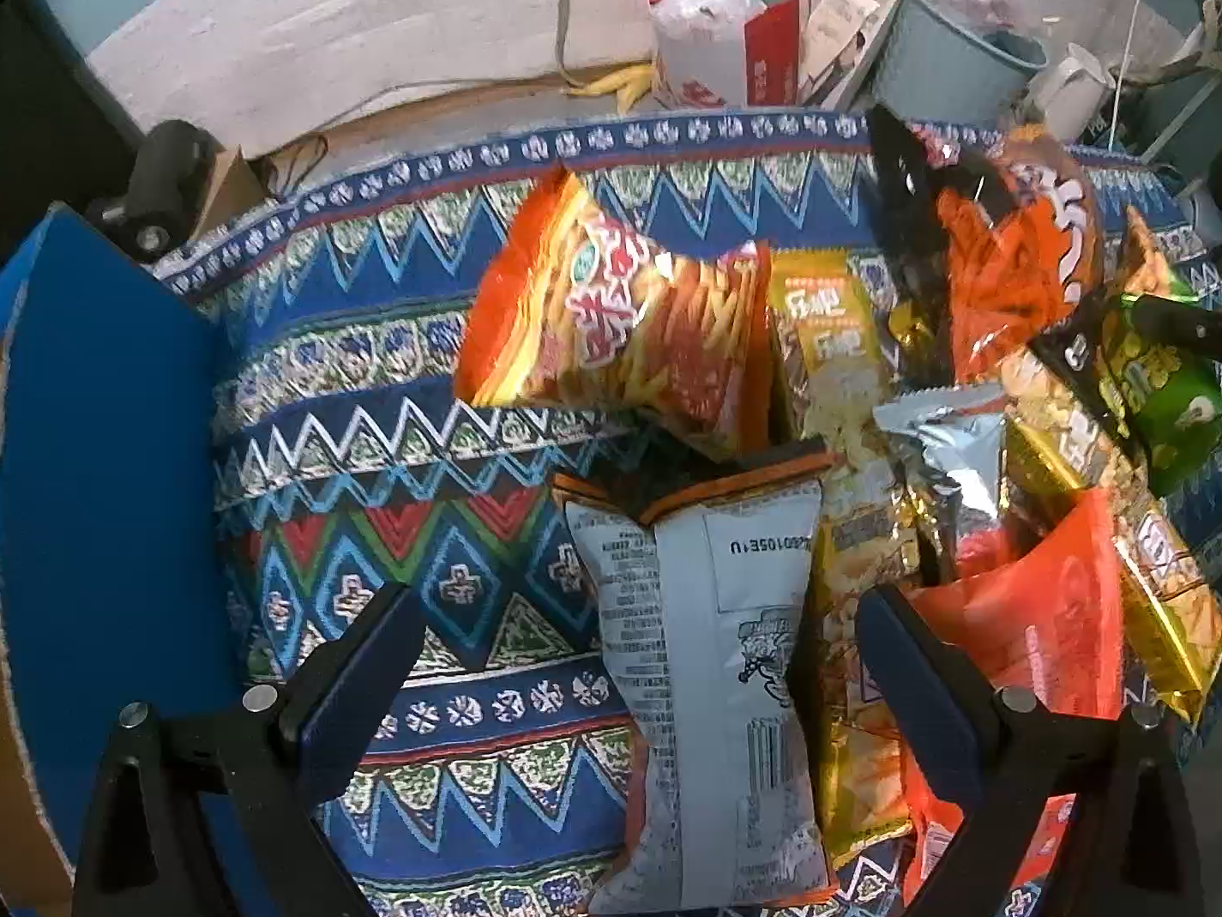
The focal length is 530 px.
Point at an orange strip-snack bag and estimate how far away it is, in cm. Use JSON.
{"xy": [585, 314], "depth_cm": 14.5}
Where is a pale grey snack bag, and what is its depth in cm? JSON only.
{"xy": [699, 597], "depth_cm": 11.8}
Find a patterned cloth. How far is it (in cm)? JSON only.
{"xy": [479, 817], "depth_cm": 13.5}
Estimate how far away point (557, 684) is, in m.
0.156
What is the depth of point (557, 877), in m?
0.132
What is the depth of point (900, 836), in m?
0.124
